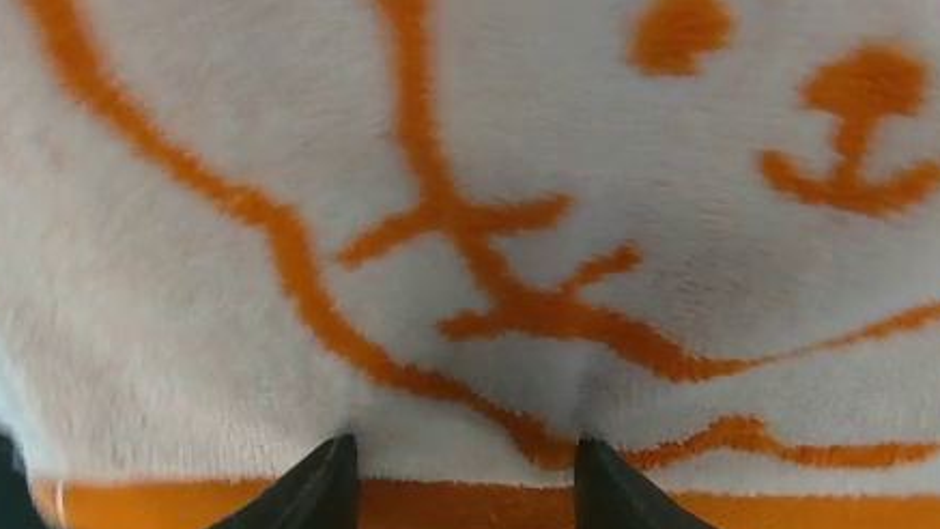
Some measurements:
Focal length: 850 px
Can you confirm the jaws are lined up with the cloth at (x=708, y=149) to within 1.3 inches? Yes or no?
no
